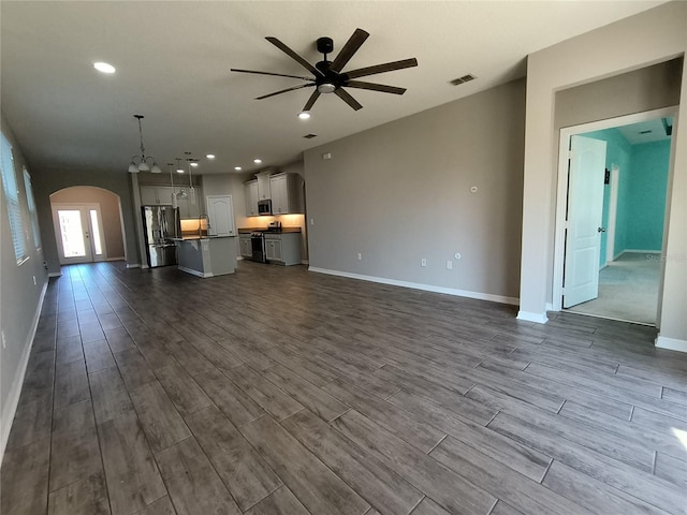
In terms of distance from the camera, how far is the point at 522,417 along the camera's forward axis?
1.85 metres

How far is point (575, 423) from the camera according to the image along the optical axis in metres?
1.80

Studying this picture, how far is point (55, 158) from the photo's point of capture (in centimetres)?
669

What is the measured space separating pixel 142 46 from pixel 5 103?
258 cm

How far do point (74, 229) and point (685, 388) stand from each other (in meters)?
14.4

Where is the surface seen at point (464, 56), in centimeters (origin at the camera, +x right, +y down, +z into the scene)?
(125, -208, 309)

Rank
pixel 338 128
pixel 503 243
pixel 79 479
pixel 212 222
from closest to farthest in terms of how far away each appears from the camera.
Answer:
pixel 79 479, pixel 503 243, pixel 338 128, pixel 212 222

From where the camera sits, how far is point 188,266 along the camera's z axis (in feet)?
24.8

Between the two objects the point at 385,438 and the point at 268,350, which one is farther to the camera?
the point at 268,350

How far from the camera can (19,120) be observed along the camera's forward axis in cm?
432

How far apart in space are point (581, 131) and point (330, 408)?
3.90m

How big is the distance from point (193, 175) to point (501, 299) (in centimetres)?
966

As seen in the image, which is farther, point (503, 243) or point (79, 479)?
point (503, 243)

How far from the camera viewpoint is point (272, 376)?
244 cm

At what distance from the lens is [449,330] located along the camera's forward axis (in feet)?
10.7

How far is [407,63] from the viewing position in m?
2.44

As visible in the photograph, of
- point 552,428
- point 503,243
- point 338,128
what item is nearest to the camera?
point 552,428

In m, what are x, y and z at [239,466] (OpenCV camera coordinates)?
(-0.54, 1.08, 1.55)

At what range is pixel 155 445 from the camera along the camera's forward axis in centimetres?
170

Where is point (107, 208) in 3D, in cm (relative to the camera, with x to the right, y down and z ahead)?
(-854, -177, 1085)

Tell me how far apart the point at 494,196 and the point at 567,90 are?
135cm

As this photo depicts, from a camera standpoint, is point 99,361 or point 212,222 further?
point 212,222

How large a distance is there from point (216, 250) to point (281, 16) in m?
5.45
